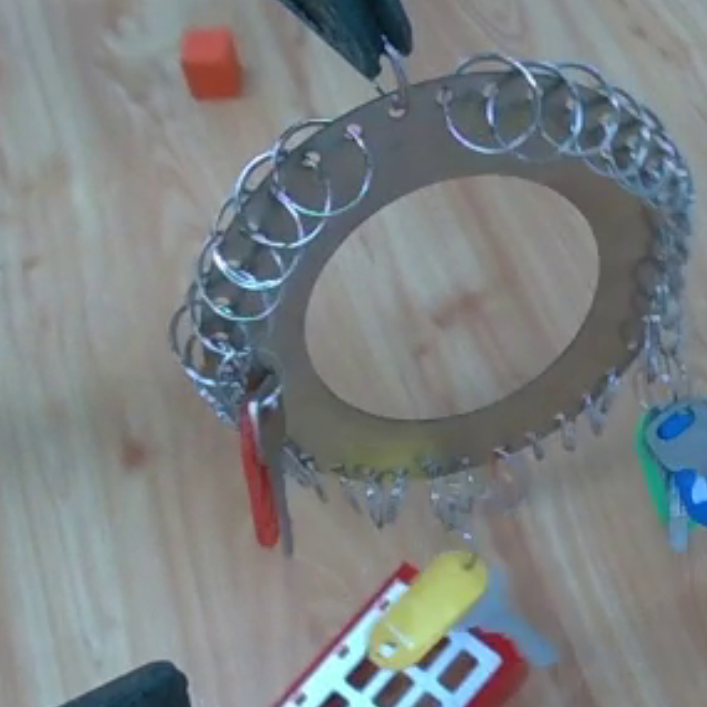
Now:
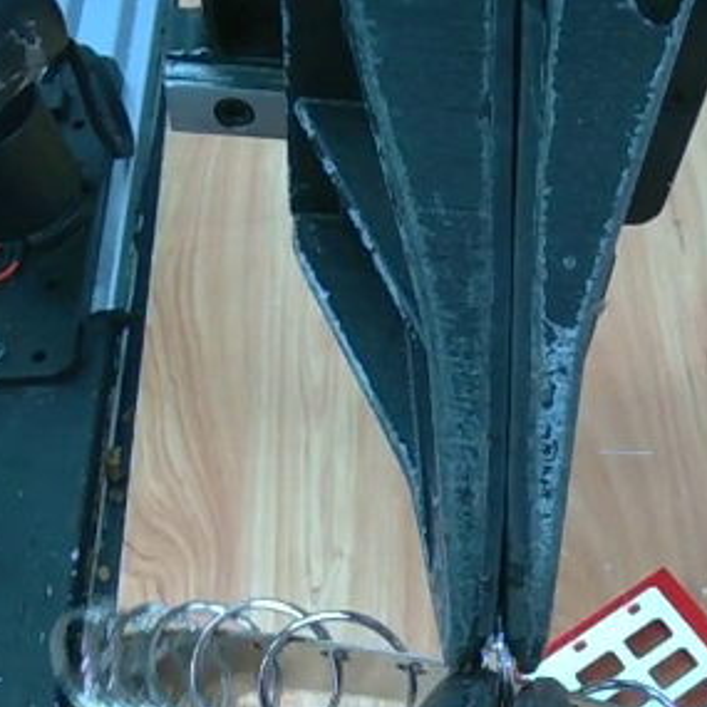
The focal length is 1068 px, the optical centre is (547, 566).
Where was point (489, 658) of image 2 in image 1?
moved
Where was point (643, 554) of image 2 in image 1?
[392, 552]
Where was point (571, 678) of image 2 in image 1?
[343, 684]
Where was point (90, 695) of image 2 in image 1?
out of view
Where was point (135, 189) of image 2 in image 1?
out of view
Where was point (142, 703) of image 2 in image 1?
out of view
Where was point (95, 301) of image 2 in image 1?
out of view
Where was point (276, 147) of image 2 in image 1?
out of view
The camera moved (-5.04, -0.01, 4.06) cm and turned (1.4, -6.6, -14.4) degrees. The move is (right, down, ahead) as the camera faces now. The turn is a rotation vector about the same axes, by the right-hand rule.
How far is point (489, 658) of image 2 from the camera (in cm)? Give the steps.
In image 1: it moved, so can't triangulate
Depth by eye ≈ 13.1 cm
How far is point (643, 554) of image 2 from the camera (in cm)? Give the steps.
In image 1: (392, 552)
Lens distortion: small
Without the rotation = (392, 552) rotated by (-1.4, 6.6, 14.4) degrees = (520, 555)
Shift in x = 520 − 643 = -123 px
Pixels from centre = 520 − 547 = -27 px
Depth = (focal length × move right − pixels from centre × move ahead) ÷ shift = (1068 × (-5.04) − (-27) × 4.06) ÷ (-123) = (-5382.72 − (-109.62)) ÷ (-123) = -5273.1 ÷ (-123) = 42.9 cm
